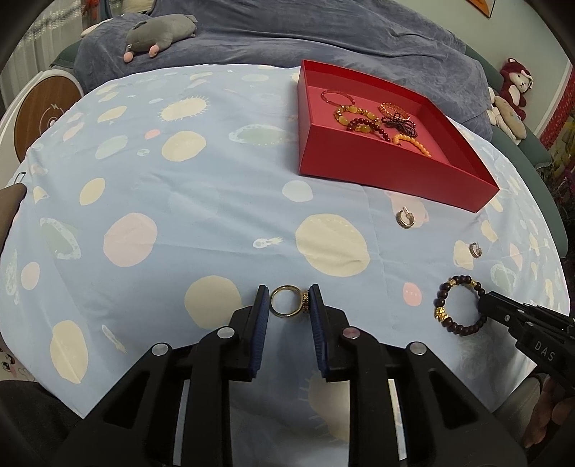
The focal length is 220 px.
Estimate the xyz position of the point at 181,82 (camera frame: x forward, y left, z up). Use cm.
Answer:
(28.1, 18.3, 25.9)

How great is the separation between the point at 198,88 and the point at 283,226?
0.281 metres

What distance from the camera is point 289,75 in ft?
1.097

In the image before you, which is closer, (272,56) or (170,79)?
(170,79)

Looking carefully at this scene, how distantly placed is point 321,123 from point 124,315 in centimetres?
26.9

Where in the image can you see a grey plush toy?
[158, 34]

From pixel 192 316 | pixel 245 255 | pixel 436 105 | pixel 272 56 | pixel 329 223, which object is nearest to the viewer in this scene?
pixel 192 316

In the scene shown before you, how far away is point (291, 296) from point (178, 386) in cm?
8.4

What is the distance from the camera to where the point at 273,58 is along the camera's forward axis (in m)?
0.644

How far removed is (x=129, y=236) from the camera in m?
0.132

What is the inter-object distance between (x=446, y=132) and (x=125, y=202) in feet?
1.397

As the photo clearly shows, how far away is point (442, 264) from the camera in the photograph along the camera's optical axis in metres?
0.159

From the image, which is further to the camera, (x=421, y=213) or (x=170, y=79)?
(x=170, y=79)

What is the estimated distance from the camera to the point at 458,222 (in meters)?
0.192

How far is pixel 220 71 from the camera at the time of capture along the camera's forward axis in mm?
319

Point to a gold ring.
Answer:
(286, 301)

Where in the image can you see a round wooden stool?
(43, 107)

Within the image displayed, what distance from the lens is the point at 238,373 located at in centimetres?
6.5

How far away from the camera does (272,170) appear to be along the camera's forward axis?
0.600ft

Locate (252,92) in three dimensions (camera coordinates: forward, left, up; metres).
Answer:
(0.269, 0.051, 0.202)
